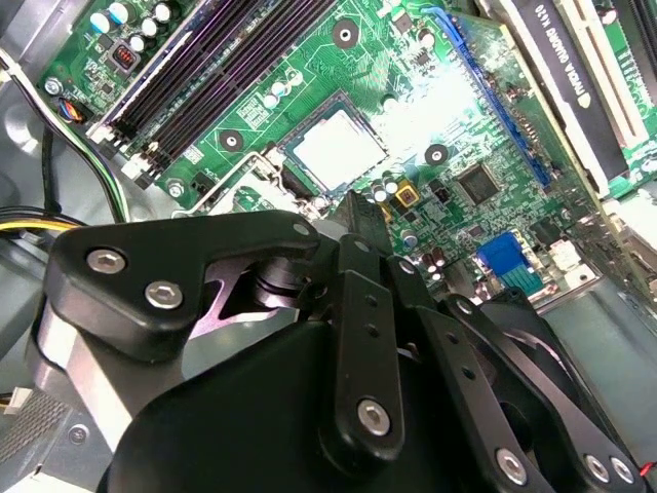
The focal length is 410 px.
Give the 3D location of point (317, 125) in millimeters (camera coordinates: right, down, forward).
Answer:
(-5, -58, 199)

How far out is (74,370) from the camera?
0.072m

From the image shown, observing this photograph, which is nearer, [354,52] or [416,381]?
[416,381]

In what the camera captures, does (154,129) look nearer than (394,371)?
No

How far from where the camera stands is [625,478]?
0.081m

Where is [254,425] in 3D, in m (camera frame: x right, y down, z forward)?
(-0.011, 0.027, 0.060)

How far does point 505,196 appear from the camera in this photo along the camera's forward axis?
0.227m

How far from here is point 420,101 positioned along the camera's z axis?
197 millimetres

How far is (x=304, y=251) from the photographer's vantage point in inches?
4.31

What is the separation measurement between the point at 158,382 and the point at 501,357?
8.2 centimetres

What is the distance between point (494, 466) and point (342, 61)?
174 millimetres

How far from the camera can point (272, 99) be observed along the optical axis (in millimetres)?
189

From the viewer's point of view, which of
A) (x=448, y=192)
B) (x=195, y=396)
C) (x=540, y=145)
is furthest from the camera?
(x=448, y=192)

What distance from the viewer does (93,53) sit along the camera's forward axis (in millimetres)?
185

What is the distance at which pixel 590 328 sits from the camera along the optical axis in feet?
0.642

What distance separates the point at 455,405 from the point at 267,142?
167 millimetres

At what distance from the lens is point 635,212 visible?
0.219m

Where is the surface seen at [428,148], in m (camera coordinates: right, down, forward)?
(0.052, -0.050, 0.210)

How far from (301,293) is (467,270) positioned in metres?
0.164

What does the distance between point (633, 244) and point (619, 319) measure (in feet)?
0.139

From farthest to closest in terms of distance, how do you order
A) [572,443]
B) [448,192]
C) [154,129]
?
[448,192], [154,129], [572,443]

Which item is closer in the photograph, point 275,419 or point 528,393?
point 275,419

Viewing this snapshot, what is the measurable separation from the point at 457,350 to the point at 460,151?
0.147 meters
